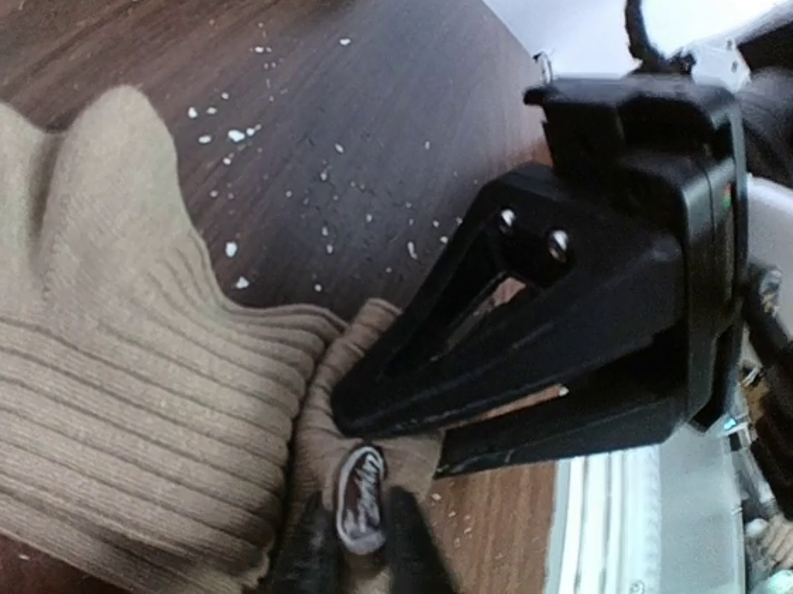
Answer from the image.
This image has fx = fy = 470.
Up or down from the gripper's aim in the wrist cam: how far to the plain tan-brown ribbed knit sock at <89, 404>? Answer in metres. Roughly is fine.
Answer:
up 0.03 meters
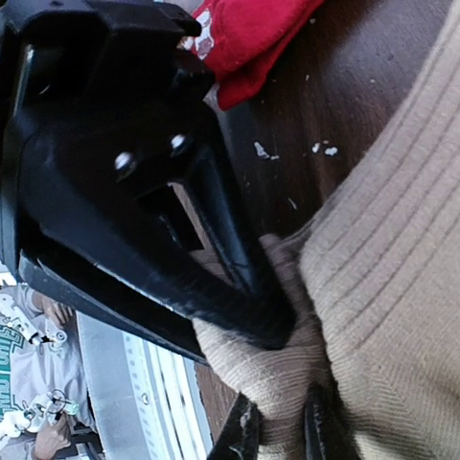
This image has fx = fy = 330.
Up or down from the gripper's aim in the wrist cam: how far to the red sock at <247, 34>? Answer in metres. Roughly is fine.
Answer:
up 0.11 meters
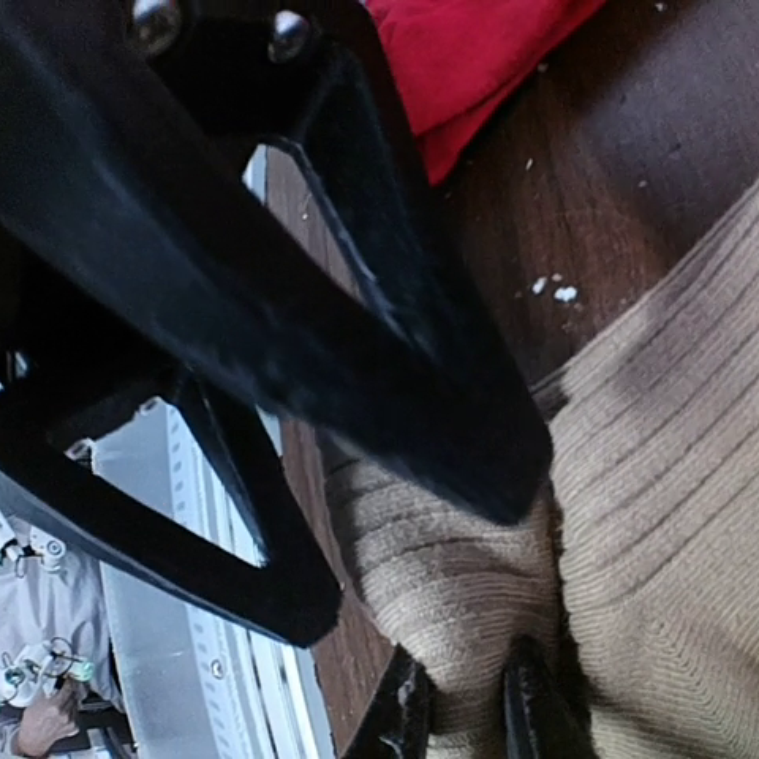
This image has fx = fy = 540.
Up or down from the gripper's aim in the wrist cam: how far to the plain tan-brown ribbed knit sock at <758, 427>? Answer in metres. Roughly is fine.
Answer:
up 0.05 meters
